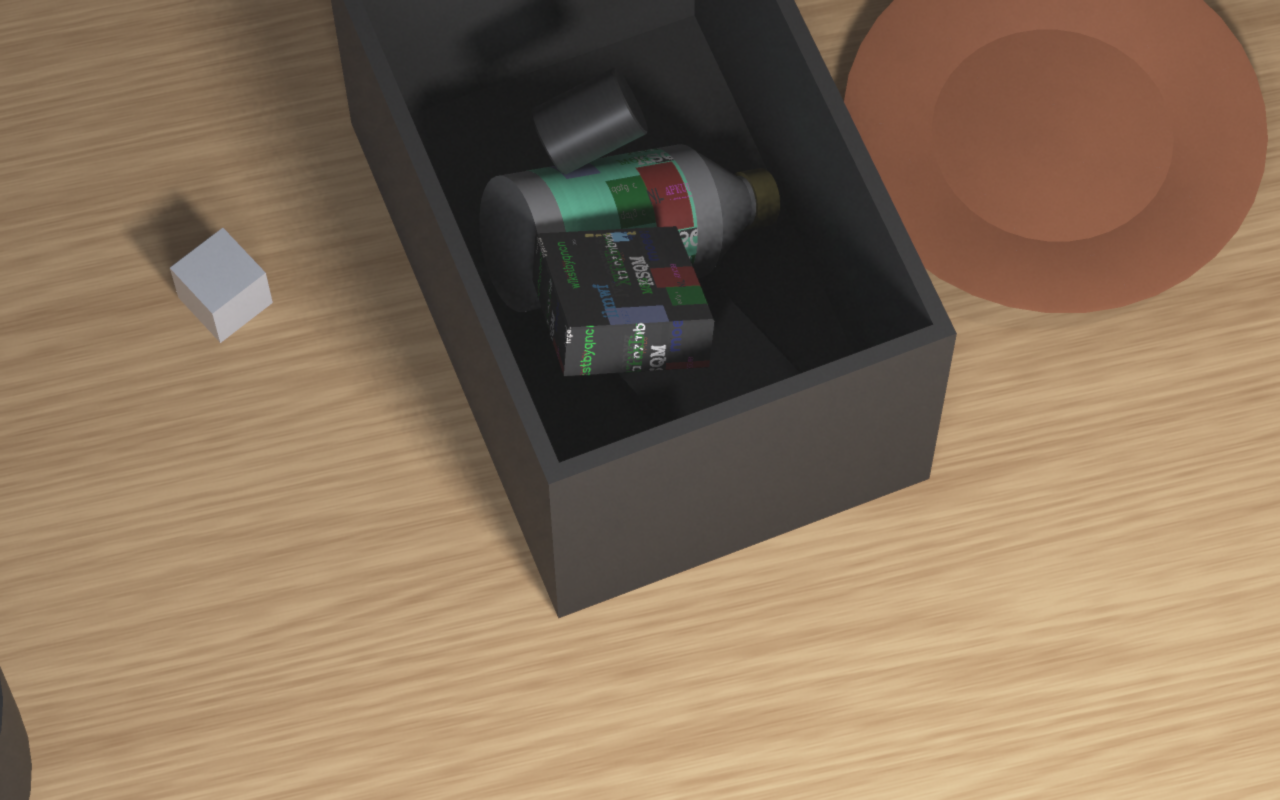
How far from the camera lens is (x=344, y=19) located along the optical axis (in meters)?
1.652

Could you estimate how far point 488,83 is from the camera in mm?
1796

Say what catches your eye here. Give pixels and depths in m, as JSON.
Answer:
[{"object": "cube", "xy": [221, 285], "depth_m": 1.717}, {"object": "plate", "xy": [1061, 143], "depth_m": 1.783}]

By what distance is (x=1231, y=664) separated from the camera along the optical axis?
166.8cm

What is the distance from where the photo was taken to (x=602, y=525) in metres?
1.593

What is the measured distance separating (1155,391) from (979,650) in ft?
0.554

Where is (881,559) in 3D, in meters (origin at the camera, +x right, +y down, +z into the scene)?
(0.120, 0.079, 1.692)

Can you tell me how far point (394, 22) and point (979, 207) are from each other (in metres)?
0.318

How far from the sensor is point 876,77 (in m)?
1.789

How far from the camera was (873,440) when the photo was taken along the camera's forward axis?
1633 millimetres

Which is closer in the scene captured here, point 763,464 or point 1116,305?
point 763,464

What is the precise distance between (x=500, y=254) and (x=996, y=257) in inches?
10.19

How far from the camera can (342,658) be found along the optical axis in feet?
5.483

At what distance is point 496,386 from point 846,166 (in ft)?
0.644

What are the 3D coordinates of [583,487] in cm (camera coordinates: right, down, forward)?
(-2.6, 4.0, 154.3)

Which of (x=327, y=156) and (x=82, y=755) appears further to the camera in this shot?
(x=327, y=156)

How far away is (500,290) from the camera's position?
5.574 ft
